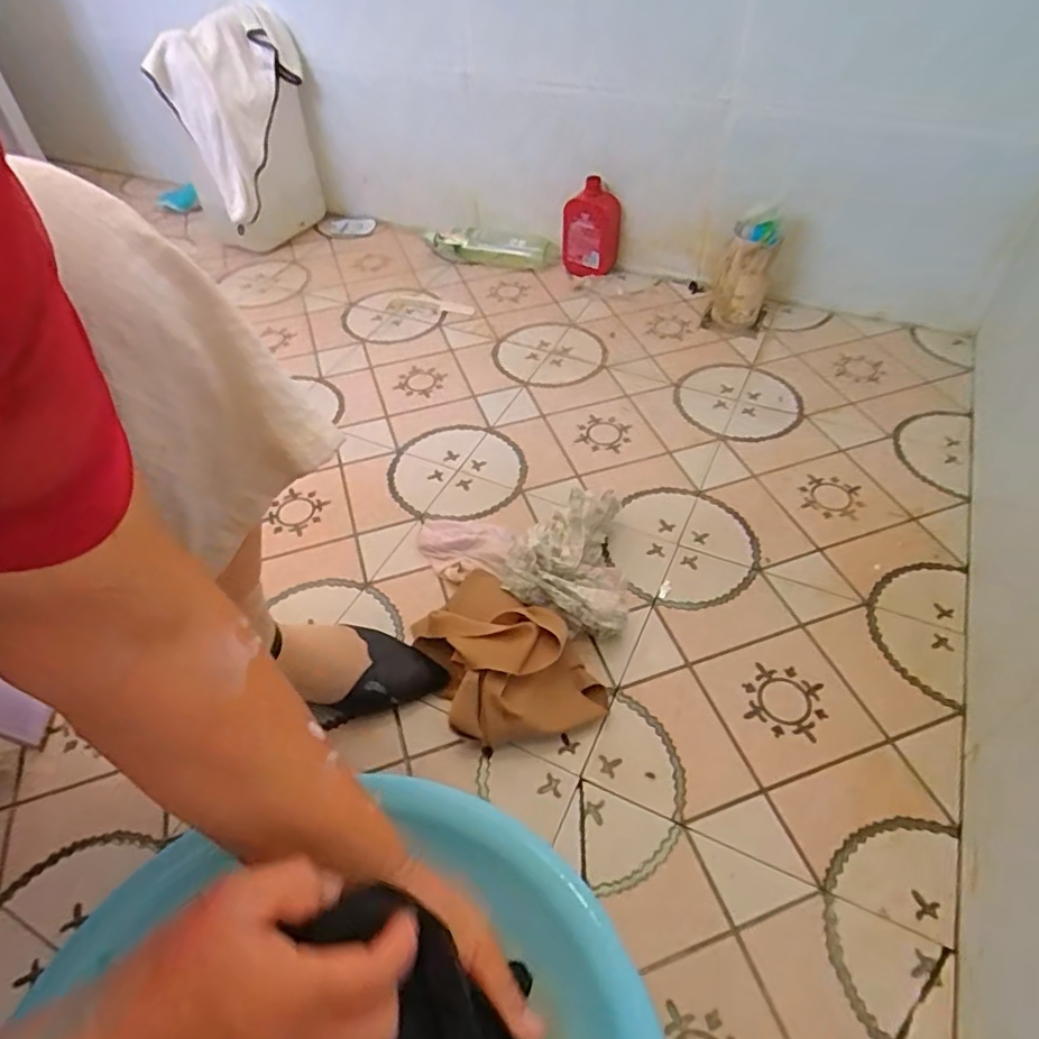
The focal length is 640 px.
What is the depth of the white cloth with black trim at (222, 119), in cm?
115.4
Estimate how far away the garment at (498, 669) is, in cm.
62.0
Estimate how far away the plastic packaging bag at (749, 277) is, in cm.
100.3
